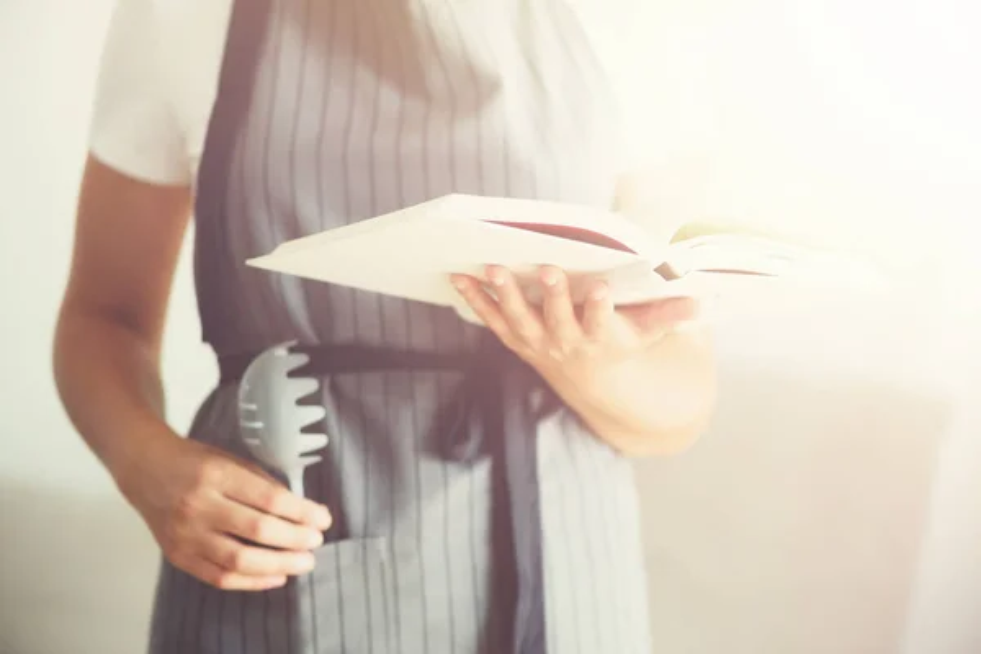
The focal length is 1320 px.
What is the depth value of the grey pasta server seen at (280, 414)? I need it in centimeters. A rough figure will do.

about 88 centimeters

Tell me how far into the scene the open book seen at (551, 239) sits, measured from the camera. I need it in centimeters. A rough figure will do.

about 69 centimeters

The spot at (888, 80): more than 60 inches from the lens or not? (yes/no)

no

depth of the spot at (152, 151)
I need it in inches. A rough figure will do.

about 37 inches

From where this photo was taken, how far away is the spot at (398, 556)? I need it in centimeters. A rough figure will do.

about 88 centimeters

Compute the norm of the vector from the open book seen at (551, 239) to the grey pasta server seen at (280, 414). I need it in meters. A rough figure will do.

about 0.27 meters

